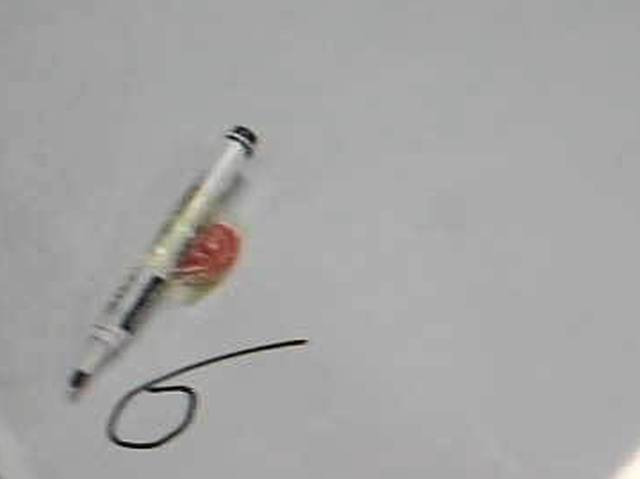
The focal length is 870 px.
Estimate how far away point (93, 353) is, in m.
0.381
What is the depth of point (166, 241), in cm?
40.1
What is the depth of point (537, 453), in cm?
32.6
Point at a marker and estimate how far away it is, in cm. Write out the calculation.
Location: (138, 294)
Edges: (74, 386), (251, 130)
Span in the image = √((251 - 74)² + (386 - 130)²) = 311 px
Actual span ≈ 14.7 cm
Depth = focal length · actual span / span in the image = 870 · 14.7 / 311 = 41.1 cm
